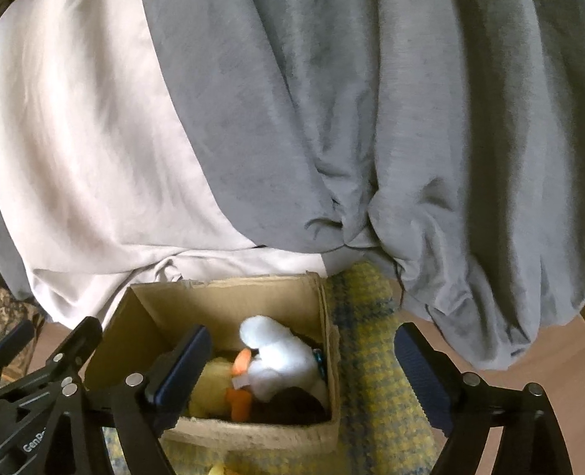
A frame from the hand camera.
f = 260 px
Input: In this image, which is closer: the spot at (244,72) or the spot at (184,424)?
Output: the spot at (184,424)
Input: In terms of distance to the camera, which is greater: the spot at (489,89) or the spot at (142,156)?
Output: the spot at (142,156)
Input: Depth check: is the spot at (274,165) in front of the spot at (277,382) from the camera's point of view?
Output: no
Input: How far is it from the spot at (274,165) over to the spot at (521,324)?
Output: 0.375 m
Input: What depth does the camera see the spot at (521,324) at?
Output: 0.219 m
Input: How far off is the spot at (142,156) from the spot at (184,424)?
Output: 0.327 m
